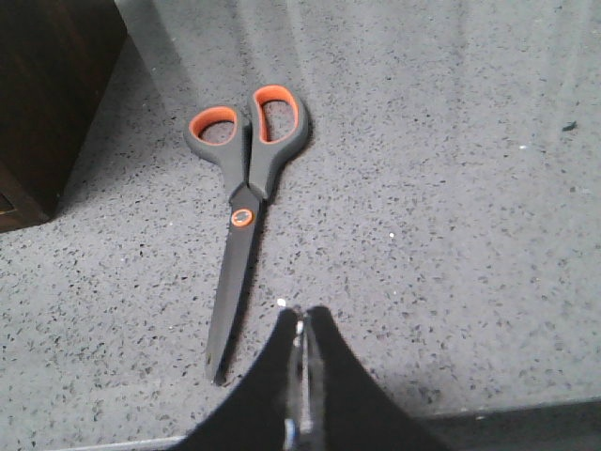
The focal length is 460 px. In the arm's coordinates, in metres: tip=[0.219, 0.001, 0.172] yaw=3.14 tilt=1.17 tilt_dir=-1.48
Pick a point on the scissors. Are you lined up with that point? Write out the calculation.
Scissors: at (251, 160)
Where the gripper would land, going straight down: (346, 434)
Error right in the image ~ -0.038 m
Error up in the image ~ 0.148 m
Image right, in the arm's axes = (cos(yaw), sin(yaw)) = (cos(3.14), sin(3.14)) = (-1.000, 0.002)
Image up, in the arm's axes = (-sin(yaw), cos(yaw)) = (-0.002, -1.000)
Move = error right * image right + error up * image up = -0.038 * (-1.000, 0.002) + 0.148 * (-0.002, -1.000) = (0.038, -0.148) m
Target = tip + move = (0.219, 0.001) + (0.038, -0.148) = (0.257, -0.147) m
Length of the move = sqrt(0.038**2 + (-0.148)**2) = 0.153 m
Lined up (within 0.02 m)? 0.153 >= 0.02, so no
